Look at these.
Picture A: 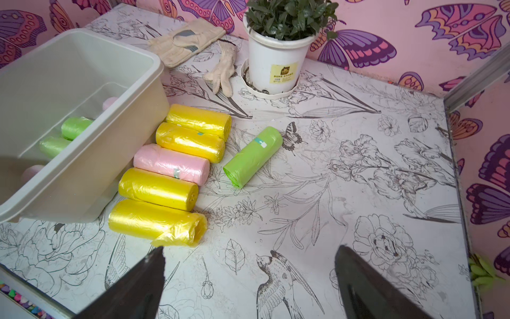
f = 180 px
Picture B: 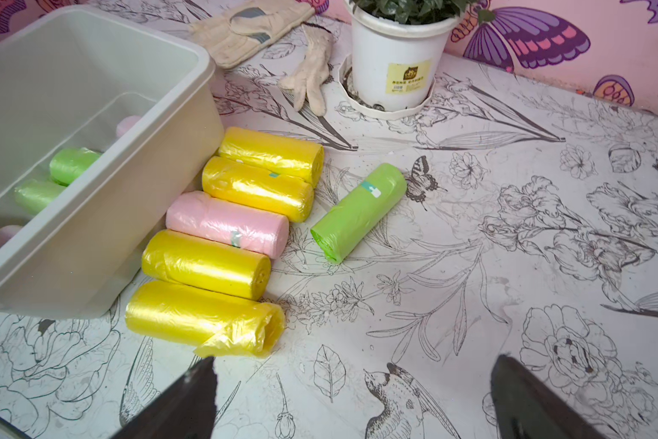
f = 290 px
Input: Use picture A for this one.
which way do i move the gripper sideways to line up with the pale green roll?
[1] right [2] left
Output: [2]
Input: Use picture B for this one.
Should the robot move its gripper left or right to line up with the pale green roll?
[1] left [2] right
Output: [1]
